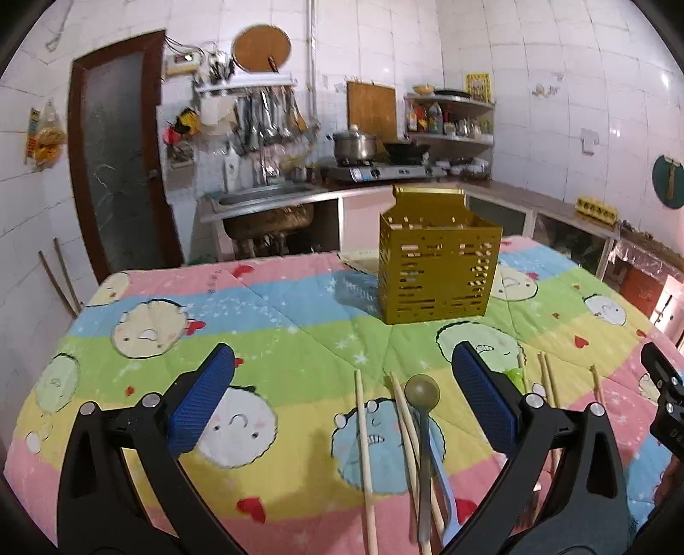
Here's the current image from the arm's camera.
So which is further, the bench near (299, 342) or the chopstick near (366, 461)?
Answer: the bench
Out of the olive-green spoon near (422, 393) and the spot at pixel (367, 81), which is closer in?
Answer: the olive-green spoon near (422, 393)
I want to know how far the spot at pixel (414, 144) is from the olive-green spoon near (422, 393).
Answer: about 1556 millimetres
